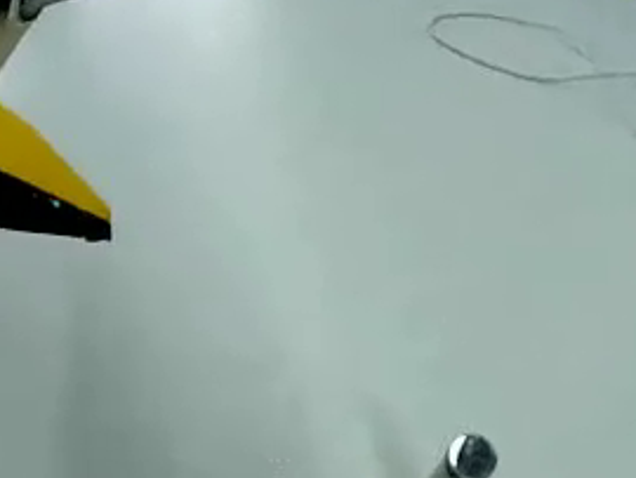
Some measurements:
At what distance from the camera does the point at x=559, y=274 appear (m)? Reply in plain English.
Seen from the camera, the point at x=559, y=274 lies at a depth of 0.210 m.

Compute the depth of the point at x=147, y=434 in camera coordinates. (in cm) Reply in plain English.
From the viewpoint of this photo, the point at x=147, y=434 is 15.5 cm away.

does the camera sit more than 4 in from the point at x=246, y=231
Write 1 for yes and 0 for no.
1

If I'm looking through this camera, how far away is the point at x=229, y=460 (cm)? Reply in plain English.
The point at x=229, y=460 lies at roughly 14.9 cm from the camera.

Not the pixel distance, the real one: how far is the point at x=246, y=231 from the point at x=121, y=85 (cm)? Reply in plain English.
The actual distance between the point at x=246, y=231 and the point at x=121, y=85 is close to 19.5 cm.

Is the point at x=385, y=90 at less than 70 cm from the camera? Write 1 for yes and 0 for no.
1

